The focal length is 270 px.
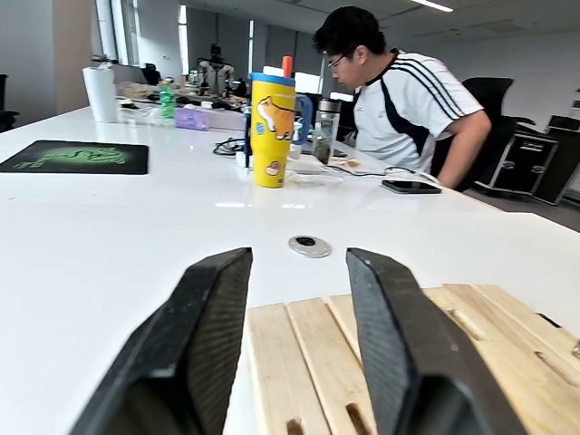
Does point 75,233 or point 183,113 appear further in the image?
point 183,113

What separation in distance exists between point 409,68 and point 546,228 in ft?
2.42

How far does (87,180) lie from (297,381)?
1.668 ft

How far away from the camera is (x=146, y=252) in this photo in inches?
12.14

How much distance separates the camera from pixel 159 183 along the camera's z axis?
0.51 m

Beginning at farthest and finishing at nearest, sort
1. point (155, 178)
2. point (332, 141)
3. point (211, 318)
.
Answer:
point (332, 141)
point (155, 178)
point (211, 318)

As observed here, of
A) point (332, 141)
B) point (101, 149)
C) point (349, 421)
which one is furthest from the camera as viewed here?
point (332, 141)

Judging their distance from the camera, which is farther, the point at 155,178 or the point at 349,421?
the point at 155,178

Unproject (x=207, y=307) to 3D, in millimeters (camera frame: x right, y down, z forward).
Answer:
(-20, 16, 63)

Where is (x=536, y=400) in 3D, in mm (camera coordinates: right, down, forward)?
(156, 106, 176)

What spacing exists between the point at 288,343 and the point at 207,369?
0.470 ft

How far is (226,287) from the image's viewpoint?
0.07m

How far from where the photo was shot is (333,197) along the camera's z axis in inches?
22.74

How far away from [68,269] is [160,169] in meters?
0.38

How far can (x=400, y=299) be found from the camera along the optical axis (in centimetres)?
6.4

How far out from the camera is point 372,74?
1.07 m

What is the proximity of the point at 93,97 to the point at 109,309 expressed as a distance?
1.03 metres

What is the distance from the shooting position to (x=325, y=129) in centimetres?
79.7

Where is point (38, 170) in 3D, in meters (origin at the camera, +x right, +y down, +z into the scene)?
(-0.453, -0.117, 0.481)

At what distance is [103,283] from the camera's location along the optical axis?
255 mm

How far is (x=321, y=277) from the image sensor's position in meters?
0.31

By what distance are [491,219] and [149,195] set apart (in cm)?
67.1

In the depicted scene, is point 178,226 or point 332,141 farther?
point 332,141
